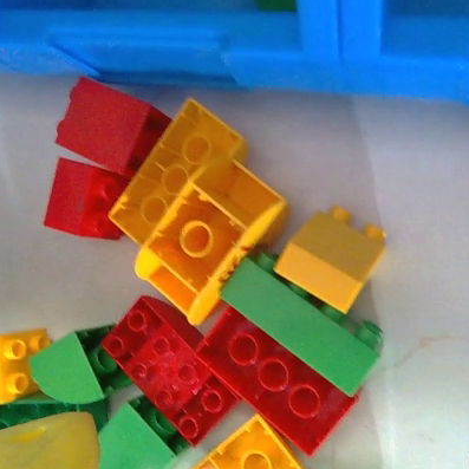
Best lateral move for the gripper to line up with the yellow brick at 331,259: right.
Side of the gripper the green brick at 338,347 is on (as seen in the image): right
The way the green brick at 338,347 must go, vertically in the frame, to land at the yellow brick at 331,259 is up.
